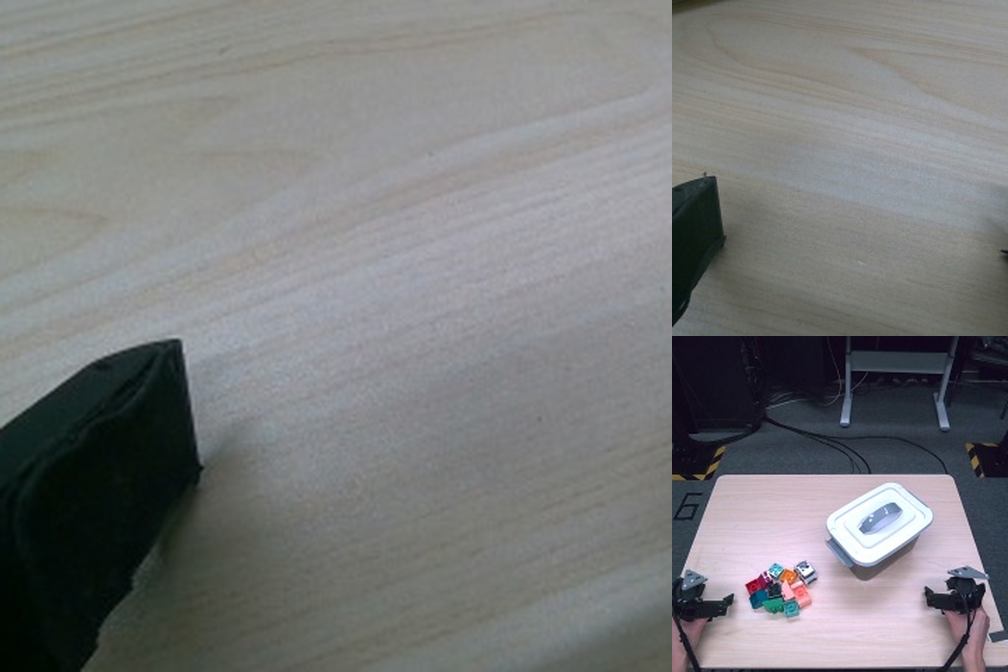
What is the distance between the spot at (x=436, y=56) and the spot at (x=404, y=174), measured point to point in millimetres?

Somewhere around 34 mm.

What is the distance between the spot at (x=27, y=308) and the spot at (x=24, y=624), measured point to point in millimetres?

Somewhere around 72 mm.

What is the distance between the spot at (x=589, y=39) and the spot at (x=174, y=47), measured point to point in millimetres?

Somewhere around 94 mm.

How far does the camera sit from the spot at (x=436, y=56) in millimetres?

The spot at (x=436, y=56) sits about 137 mm away.

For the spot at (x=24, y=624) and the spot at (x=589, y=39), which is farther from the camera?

It would be the spot at (x=589, y=39).

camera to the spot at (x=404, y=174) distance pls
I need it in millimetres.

124 mm or so.

